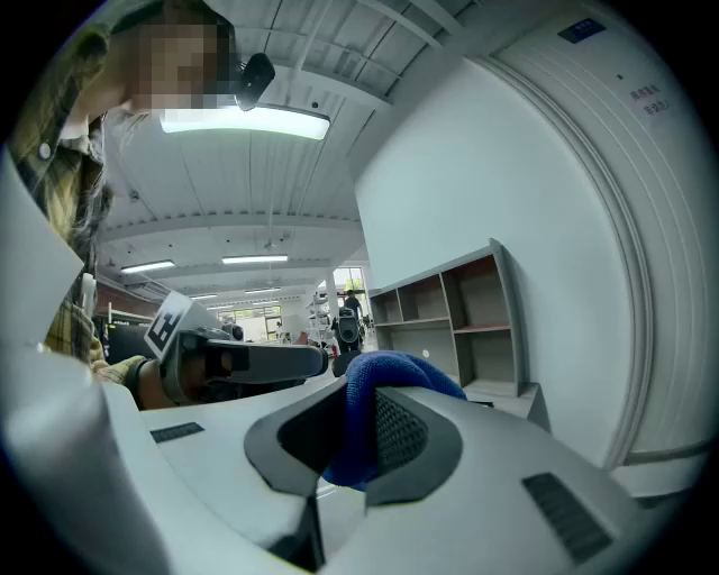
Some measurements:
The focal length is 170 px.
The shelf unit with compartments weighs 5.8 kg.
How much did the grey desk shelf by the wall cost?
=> Can't tell from the photo.
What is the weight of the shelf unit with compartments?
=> 5.8 kg
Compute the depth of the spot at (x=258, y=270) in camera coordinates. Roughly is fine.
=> Roughly 12 feet from the viewpoint.
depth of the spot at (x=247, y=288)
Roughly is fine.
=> 14 feet.
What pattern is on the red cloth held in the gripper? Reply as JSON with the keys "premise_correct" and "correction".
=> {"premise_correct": false, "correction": "The cloth in the gripper is blue, not red."}
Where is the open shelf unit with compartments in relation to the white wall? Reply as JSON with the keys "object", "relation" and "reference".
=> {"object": "shelf unit", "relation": "next to", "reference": "white wall"}
